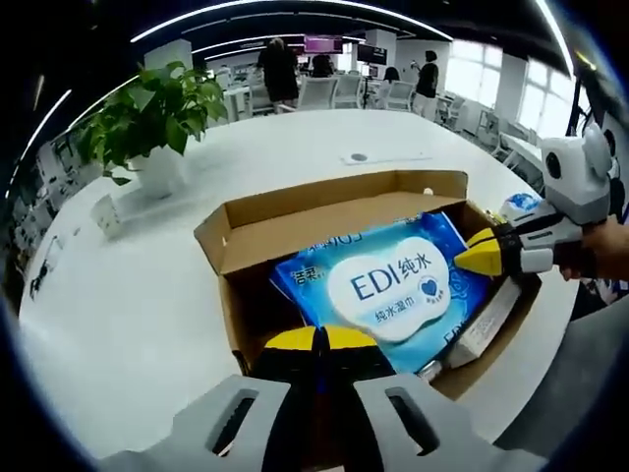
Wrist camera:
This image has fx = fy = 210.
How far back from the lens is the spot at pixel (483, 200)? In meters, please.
Somewhere near 0.38 m.
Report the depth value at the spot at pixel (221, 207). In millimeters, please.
Its depth is about 250 mm.
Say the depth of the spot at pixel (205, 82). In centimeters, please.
About 33 cm.
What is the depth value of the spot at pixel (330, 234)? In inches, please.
It's 7 in away.
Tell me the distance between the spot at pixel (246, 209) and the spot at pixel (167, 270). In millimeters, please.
Looks like 158 mm.
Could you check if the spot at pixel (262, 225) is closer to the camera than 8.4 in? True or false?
false
